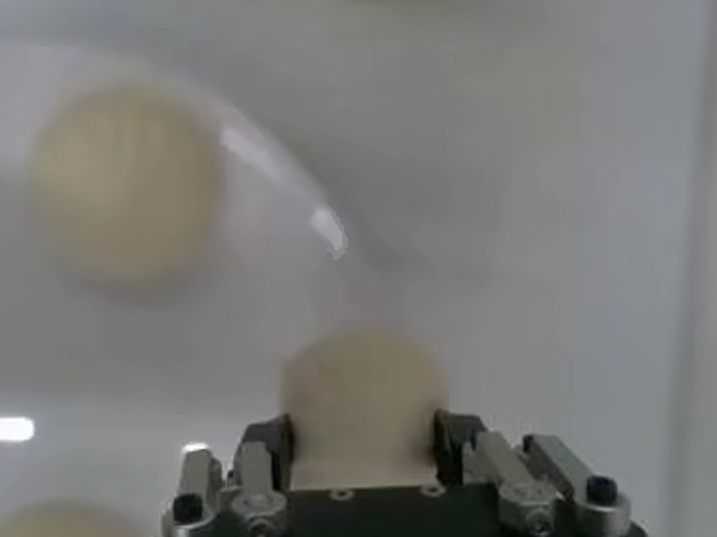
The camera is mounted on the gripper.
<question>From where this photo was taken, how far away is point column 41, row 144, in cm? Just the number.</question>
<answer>27.7</answer>
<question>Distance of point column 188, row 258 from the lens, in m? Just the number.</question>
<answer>0.303</answer>
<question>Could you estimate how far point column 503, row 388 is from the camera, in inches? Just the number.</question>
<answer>14.8</answer>
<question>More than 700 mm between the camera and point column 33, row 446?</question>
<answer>No</answer>
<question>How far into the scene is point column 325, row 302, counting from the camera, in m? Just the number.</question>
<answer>0.327</answer>
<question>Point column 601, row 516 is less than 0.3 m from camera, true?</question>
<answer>Yes</answer>
